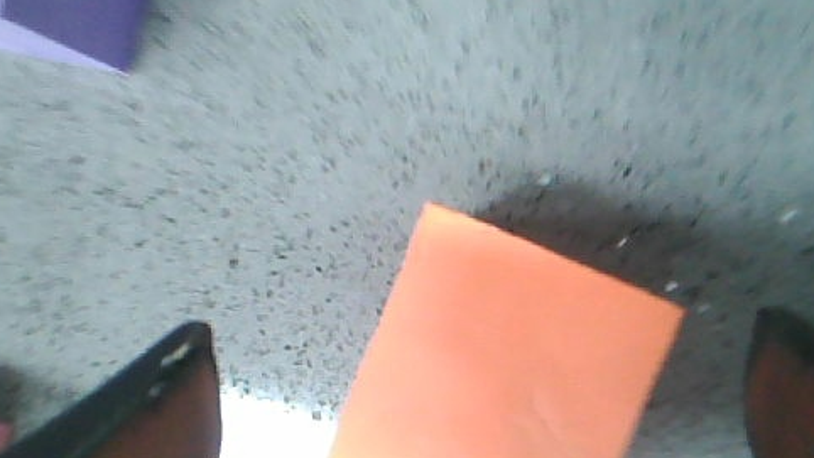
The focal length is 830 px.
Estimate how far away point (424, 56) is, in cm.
24.7
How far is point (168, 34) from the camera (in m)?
0.253
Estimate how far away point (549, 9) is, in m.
0.245
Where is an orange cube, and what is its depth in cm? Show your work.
Position in the image: (510, 365)
Endpoints: (373, 339), (626, 448)
Span in pixels = sqrt((626 - 373)**2 + (448 - 339)**2) = 275 px
Physical span ~ 5.7 cm
Distance = focal length * physical span / span in pixels = 830 * 5.7 / 275 = 17.2 cm
